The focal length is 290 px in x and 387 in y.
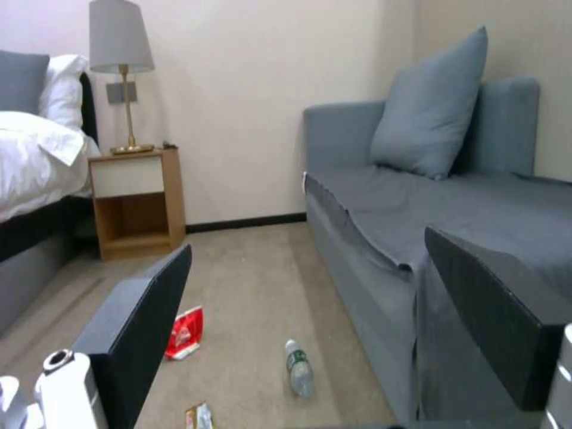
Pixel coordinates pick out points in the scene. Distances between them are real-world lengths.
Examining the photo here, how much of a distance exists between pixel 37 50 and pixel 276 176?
1507 millimetres

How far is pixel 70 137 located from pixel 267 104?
106.9cm

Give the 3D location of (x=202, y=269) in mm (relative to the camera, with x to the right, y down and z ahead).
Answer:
(-410, 217, 1447)

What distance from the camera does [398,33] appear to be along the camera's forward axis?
6.211ft

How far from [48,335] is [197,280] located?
1.787ft

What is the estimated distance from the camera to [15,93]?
55.16 inches

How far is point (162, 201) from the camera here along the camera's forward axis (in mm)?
1877

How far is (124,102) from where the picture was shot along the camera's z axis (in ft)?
5.926

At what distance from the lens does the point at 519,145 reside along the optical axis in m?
1.082

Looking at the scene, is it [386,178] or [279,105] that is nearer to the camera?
[386,178]

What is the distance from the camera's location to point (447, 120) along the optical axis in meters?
1.181

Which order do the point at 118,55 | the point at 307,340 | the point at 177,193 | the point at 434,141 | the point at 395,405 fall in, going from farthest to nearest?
the point at 177,193, the point at 118,55, the point at 434,141, the point at 307,340, the point at 395,405

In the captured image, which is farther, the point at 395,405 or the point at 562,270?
the point at 395,405

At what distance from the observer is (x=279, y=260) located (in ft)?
4.808

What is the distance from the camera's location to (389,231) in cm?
67.0

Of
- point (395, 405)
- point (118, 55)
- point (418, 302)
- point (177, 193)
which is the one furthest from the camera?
point (177, 193)

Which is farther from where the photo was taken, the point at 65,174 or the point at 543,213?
the point at 65,174

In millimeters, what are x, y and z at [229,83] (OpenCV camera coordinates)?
(-356, -607, 1854)

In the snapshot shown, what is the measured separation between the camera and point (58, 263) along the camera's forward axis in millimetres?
1490

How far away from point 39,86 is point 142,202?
0.675 meters

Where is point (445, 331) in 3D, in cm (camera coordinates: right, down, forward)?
(25.5, 14.4, 46.1)

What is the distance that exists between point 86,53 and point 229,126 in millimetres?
882

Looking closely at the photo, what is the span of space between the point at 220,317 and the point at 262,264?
1.404 feet
